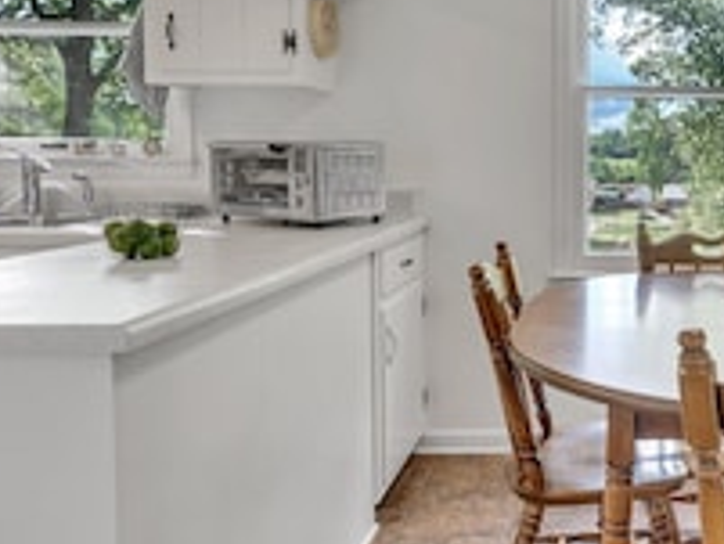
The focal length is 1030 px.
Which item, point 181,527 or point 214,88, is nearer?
point 181,527

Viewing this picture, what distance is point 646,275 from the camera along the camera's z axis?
2.73m

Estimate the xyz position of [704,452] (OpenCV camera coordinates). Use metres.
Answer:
(0.41, 0.22, 1.20)

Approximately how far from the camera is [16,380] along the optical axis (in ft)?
5.01

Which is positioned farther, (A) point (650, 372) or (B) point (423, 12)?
(B) point (423, 12)

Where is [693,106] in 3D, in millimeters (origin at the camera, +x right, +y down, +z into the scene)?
(1205, -608, 3611)

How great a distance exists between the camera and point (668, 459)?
205 centimetres

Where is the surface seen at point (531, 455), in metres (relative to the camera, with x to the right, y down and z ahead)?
(0.34, 0.37, 2.05)

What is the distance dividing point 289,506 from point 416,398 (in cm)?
141

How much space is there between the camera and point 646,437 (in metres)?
2.07

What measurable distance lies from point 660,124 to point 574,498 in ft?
6.68

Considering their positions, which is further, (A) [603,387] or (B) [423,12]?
(B) [423,12]

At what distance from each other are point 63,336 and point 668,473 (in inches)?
43.5

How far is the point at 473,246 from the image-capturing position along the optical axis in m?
3.78

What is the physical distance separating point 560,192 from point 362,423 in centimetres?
127

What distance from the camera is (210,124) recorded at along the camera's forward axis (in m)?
3.87

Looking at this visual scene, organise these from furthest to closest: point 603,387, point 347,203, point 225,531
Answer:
point 347,203 → point 225,531 → point 603,387

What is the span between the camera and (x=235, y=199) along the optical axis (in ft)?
10.6

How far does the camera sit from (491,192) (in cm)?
375

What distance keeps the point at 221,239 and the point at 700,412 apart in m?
1.77

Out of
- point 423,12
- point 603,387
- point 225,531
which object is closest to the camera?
point 603,387

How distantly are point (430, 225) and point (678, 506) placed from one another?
1.35m

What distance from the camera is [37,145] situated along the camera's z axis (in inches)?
158
